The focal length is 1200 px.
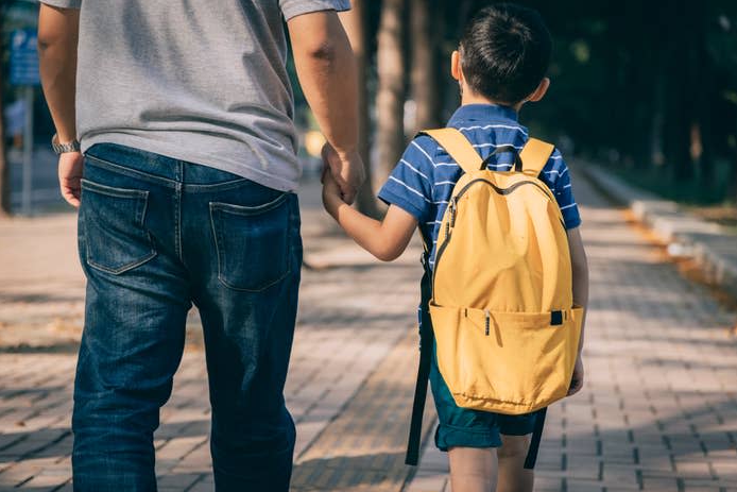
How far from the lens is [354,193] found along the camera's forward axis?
9.87ft

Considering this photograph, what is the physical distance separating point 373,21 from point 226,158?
2560 centimetres

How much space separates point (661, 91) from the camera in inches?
1362

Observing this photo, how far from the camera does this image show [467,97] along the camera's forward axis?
316cm

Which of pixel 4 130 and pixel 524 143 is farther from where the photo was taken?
pixel 4 130

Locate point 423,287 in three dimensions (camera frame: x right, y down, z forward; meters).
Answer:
(0.14, 0.11, 3.12)

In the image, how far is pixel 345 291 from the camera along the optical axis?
10000 millimetres

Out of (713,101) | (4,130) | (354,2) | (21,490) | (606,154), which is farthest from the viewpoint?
(606,154)

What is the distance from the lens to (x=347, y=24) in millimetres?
13838

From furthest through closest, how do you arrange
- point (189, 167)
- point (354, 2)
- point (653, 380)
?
1. point (354, 2)
2. point (653, 380)
3. point (189, 167)

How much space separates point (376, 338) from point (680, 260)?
21.5 ft

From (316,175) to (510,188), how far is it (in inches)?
1596

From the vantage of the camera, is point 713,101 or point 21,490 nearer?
point 21,490

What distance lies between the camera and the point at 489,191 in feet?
9.39

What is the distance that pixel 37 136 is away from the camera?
53661 millimetres

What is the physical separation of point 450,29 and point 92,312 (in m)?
34.7

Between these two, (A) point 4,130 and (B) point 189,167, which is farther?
(A) point 4,130

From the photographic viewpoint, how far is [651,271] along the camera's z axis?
12054mm

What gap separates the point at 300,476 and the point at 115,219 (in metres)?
2.01

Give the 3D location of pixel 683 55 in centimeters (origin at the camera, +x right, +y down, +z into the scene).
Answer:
(720, -435, 2741)

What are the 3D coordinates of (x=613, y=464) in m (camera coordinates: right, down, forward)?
(0.96, 0.85, 4.68)

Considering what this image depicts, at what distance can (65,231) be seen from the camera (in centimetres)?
1588

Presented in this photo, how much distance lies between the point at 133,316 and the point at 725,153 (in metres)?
24.6
